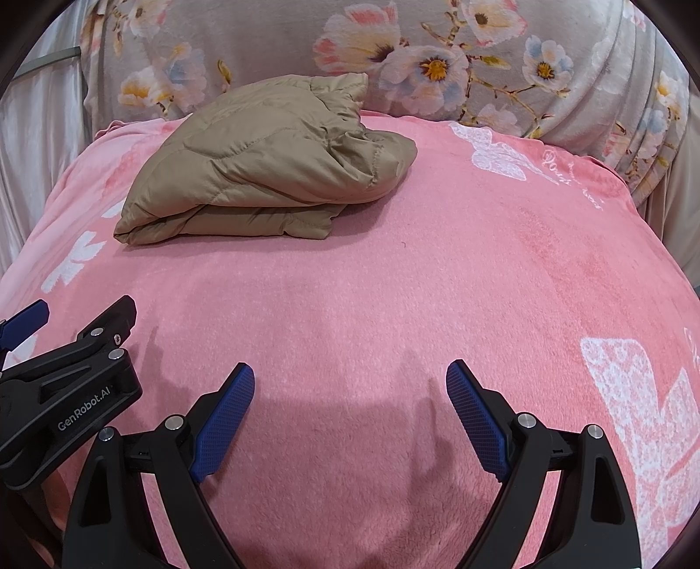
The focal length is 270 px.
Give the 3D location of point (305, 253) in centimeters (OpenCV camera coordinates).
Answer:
(-3.5, -3.1, 20.6)

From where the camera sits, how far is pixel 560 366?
13.4 centimetres

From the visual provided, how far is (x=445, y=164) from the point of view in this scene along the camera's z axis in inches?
14.53

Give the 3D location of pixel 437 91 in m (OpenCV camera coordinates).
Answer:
(0.200, -0.472, 0.481)

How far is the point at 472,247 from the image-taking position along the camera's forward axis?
0.219 meters

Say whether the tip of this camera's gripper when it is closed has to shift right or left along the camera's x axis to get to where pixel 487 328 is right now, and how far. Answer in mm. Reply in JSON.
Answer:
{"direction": "right", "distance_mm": 86}

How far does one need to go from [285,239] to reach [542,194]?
0.399 meters

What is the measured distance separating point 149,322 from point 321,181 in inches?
6.21

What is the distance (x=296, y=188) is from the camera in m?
0.176

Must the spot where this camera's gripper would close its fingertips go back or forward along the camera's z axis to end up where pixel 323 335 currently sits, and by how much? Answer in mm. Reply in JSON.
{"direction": "forward", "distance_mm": 25}

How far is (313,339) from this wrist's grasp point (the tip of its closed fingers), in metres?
0.033

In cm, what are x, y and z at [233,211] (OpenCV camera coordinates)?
(-9.5, -6.7, 19.8)

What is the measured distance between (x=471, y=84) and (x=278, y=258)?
2.103 feet

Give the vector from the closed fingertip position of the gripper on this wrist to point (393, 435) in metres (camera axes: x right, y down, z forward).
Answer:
(0.018, 0.029, -0.016)

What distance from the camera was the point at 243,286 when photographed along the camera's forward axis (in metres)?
0.179

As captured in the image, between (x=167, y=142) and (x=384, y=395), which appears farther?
(x=167, y=142)

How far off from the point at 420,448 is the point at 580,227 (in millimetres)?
377

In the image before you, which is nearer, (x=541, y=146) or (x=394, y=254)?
(x=394, y=254)

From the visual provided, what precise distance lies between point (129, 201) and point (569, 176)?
858mm

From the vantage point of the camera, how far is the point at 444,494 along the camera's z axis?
9.1 cm

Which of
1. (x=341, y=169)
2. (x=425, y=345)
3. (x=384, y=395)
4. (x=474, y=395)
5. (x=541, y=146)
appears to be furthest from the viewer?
(x=541, y=146)

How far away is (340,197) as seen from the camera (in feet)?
0.615

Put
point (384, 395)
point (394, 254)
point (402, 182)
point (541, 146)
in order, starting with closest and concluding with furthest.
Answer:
point (384, 395)
point (394, 254)
point (402, 182)
point (541, 146)

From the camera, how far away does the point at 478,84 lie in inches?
17.83

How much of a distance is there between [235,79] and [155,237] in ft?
1.680

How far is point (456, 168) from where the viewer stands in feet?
1.187
